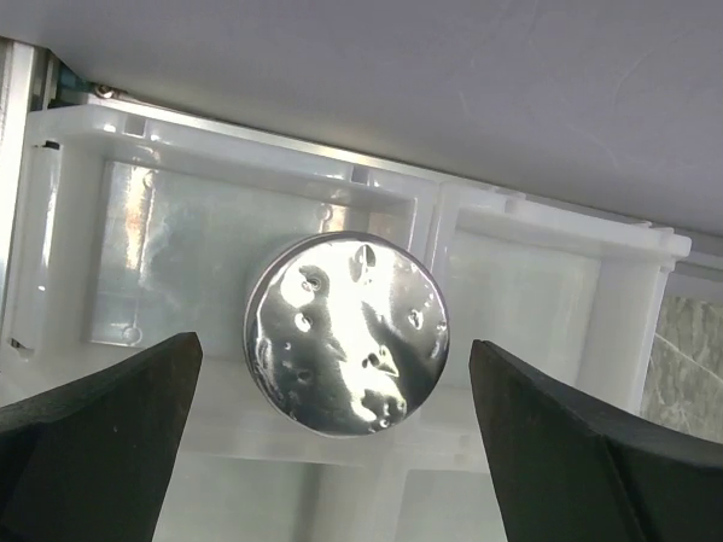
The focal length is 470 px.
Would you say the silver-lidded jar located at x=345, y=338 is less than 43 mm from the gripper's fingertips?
Yep.
